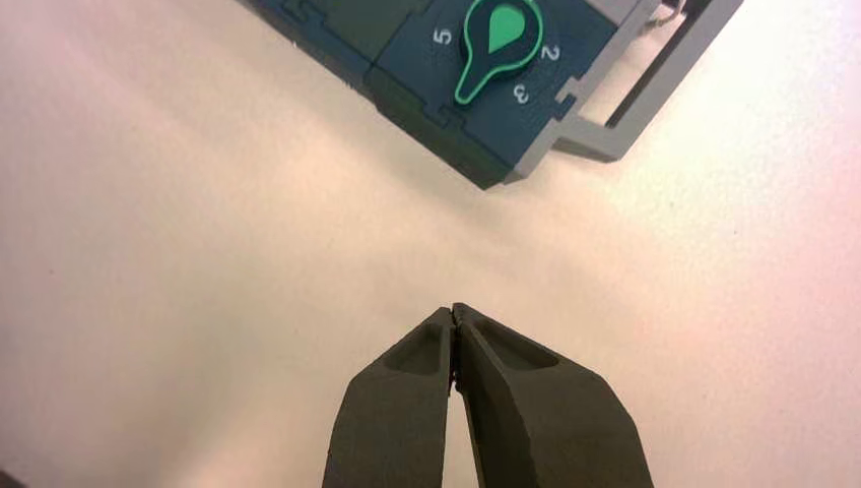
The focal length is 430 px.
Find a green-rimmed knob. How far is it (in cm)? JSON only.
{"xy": [504, 22], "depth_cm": 22.9}
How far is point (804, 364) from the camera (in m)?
0.341
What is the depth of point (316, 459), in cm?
35.4
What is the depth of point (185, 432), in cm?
35.5
